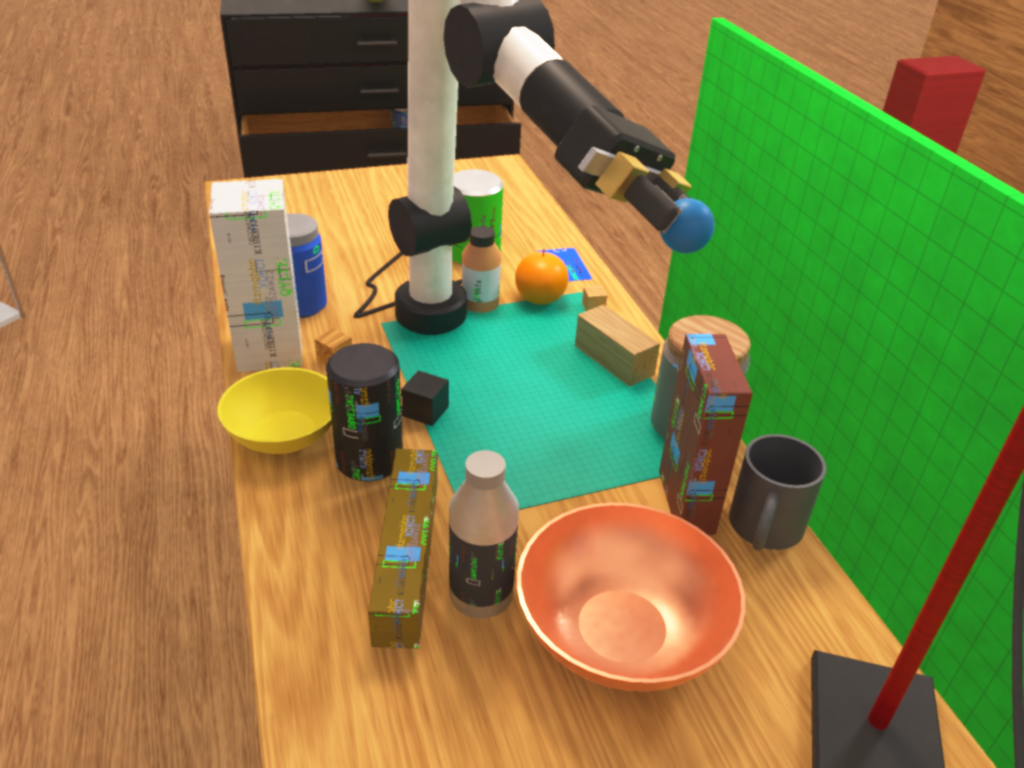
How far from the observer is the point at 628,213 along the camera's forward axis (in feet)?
9.39

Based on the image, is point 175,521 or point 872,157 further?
point 175,521

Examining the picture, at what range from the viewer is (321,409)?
36.28 inches

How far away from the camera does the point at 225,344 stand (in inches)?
40.51

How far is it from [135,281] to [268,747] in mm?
2034

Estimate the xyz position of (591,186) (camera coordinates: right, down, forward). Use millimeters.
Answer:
(59, -148, 667)

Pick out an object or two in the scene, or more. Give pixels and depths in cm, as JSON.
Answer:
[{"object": "bottle", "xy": [483, 538], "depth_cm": 67.9}, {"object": "block", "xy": [617, 345], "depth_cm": 98.6}]

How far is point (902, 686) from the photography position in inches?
24.48

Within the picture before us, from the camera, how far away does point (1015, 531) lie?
40.22 inches

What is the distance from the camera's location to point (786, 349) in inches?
55.48

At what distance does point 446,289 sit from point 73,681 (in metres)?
0.95

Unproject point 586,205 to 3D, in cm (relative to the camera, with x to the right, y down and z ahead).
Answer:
(24.2, -57.9, 289.5)

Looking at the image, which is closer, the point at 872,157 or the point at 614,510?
the point at 614,510

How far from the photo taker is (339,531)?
807mm

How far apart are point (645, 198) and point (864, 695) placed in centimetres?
40.9

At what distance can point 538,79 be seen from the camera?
710 millimetres

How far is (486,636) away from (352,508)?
0.620 ft

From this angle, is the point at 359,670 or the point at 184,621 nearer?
the point at 359,670
